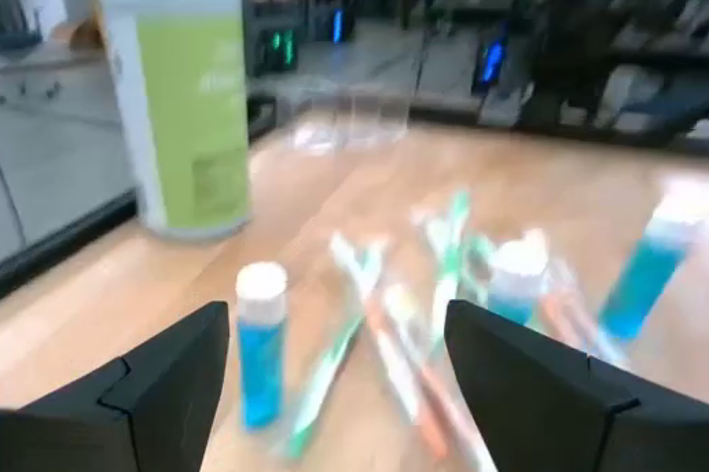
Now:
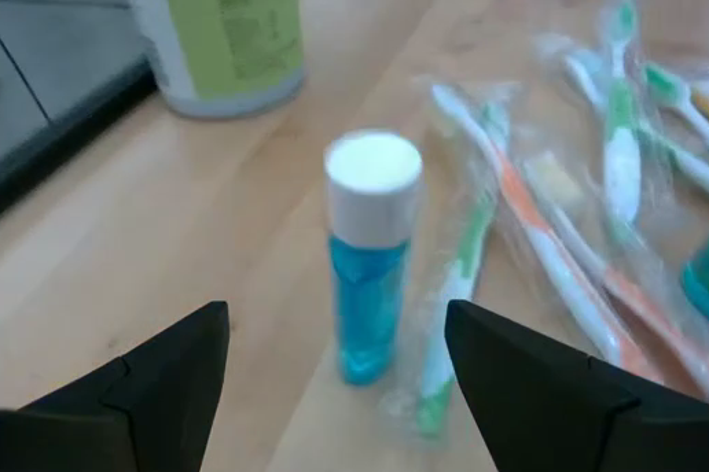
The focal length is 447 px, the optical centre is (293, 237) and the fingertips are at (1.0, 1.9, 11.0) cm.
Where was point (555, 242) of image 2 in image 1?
[392, 343]
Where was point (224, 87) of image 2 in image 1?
[188, 221]
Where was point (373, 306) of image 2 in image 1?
[261, 376]
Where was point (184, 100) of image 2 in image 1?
[158, 226]
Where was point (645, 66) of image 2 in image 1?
[474, 236]
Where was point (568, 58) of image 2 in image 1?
[428, 225]
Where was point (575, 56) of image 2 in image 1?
[432, 224]
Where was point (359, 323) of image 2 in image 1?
[254, 384]
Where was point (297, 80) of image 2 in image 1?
[241, 221]
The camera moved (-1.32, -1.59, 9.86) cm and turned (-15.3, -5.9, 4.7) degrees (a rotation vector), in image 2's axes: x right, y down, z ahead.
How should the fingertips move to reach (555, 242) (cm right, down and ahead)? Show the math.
Same point in image 1: (392, 343)
Lens distortion: small
Corrected for the turn = (392, 343) rotated by (15.3, 5.9, -4.7) degrees = (442, 213)
Shift in x = 442 − 555 = -113 px
Pixels from centre = 442 − 293 = 149 px
Depth = (focal length × move right − pixels from centre × move ahead) ÷ shift = (447 × (-1.32) − 149 × 9.86) ÷ (-113) = (-590.04 − 1469.14) ÷ (-113) = -2059.18 ÷ (-113) = 18.2 cm
Right of the camera = (x − centre x) × depth ÷ focal length = (555 − 293) × 18.2 ÷ 447 = 10.7 cm
Down from the camera = (y − centre y) × depth ÷ focal length = (242 − 237) × 18.2 ÷ 447 = 0.2 cm
Offset = (right, down, depth) − fingertips = (10.7, 0.2, 18.2) − (1.0, 1.9, 11.0) = (9.7, -1.7, 7.2) cm
Between the fingers? no
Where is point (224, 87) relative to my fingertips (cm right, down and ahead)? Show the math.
Same point in image 1: (188, 221)
Lens distortion: small, but the point shifts too little to triangulate reliably
Depth ≈ 27.4 cm
Right of the camera = (x − centre x) × depth ÷ focal length = (224 − 293) × 27.4 ÷ 447 = -4.2 cm
Down from the camera = (y − centre y) × depth ÷ focal length = (87 − 237) × 27.4 ÷ 447 = -9.2 cm
Offset = (right, down, depth) − fingertips = (-4.2, -9.2, 27.4) − (1.0, 1.9, 11.0) = (-5.2, -11.1, 16.4) cm
Between the fingers? no
